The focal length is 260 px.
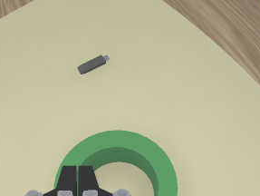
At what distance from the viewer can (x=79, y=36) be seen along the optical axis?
37.2 centimetres

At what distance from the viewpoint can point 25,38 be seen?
0.377 meters

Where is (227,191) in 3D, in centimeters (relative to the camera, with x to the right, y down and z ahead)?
(10.9, 9.8, 25.3)

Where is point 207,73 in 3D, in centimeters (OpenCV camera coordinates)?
(10.4, -3.1, 33.1)

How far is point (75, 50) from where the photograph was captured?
0.358 meters

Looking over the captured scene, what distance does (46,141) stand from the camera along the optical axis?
0.287 m

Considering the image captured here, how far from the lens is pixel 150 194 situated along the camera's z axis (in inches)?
10.02

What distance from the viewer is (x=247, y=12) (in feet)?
1.296

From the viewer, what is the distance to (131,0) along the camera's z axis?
412mm

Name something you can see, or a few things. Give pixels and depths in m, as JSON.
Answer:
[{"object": "plug", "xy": [92, 65], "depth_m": 0.334}]

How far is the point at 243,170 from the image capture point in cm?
26.4
